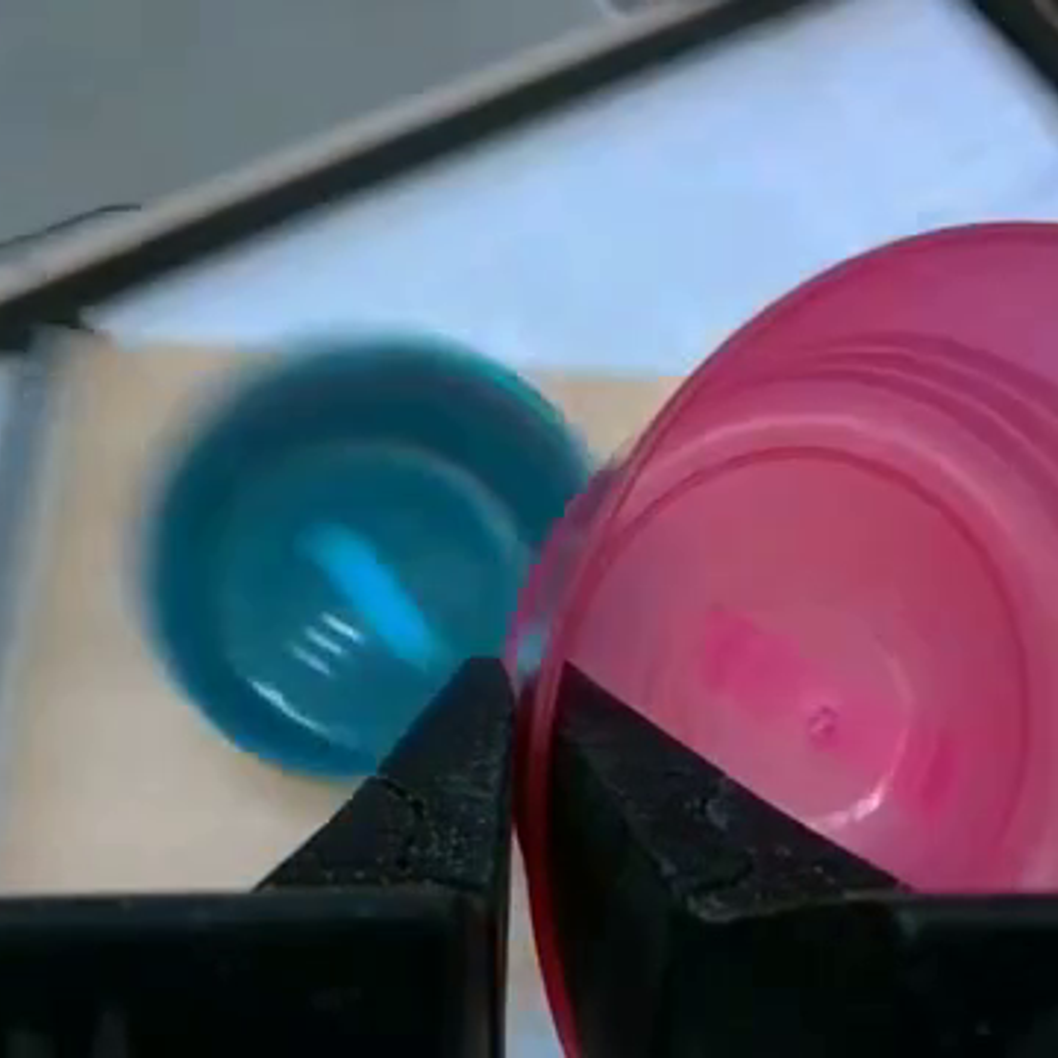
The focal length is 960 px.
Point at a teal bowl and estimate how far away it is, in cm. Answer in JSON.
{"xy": [374, 480], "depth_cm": 27.9}
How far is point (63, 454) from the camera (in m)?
0.30
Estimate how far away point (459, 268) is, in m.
0.52
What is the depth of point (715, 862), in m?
0.06
